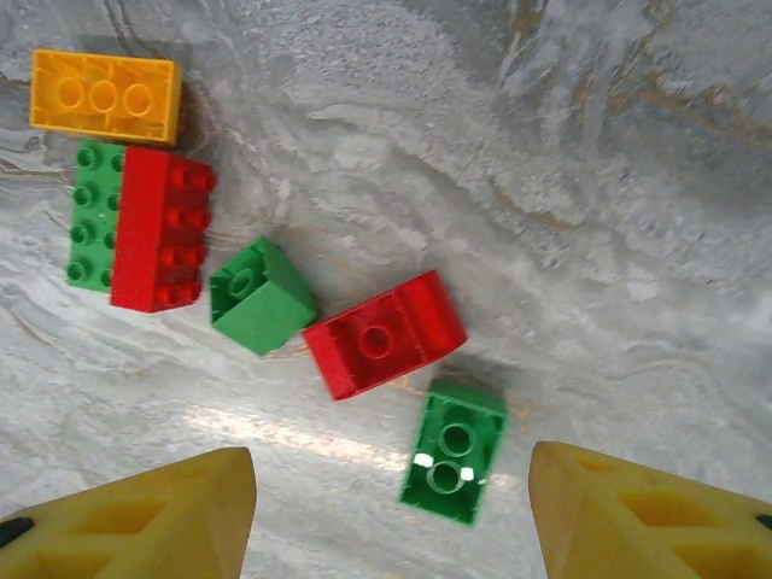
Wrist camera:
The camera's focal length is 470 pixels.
Prompt: If only the right half of the picture were kept, would the orange-yellow brick @ x=118, y=97 be cropped out?
A: no B: yes
Response: B

Prompt: Suppose the small green square brick @ x=263, y=302 gets towed away from the orange-yellow brick @ x=118, y=97. Which side of the small green square brick @ x=263, y=302 is at the back, right or left?
A: left B: right
Response: A

